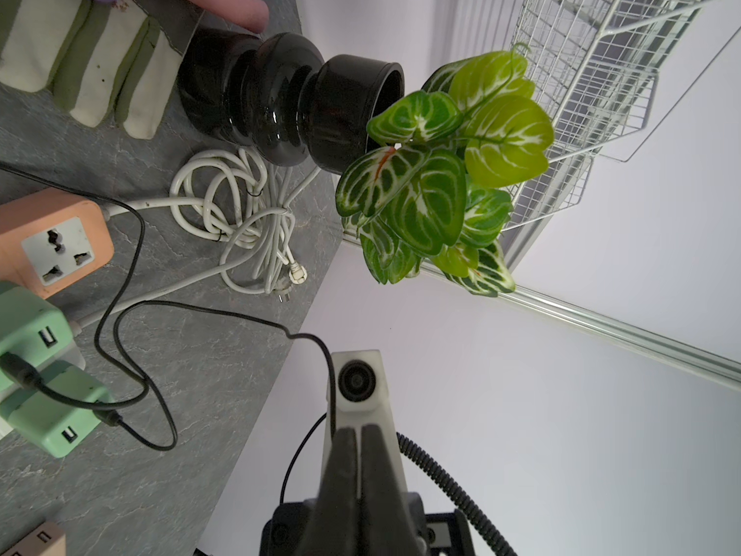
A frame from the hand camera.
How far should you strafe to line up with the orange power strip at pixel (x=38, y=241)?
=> Left: 7.4 inches
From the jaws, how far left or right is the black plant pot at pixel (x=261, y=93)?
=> Left: 2.7 inches
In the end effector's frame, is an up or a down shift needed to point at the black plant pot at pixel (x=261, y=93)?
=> Up
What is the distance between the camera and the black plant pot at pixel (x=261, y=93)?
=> 10.3 inches
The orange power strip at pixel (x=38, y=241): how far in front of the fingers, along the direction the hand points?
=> 4.7 inches
